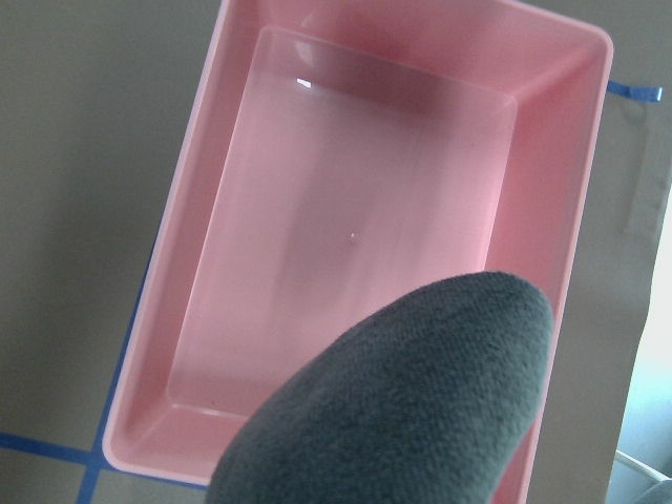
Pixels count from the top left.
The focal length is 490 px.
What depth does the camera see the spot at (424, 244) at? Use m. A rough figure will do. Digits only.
0.40
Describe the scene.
A pink rectangular plastic bin sits on a grey surface marked with blue lines, seen from above. A dark grey, fuzzy, rounded object covers the lower part of the view. There is a bright white area at the right edge.
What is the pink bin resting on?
The pink bin is on a grey surface with blue lines.
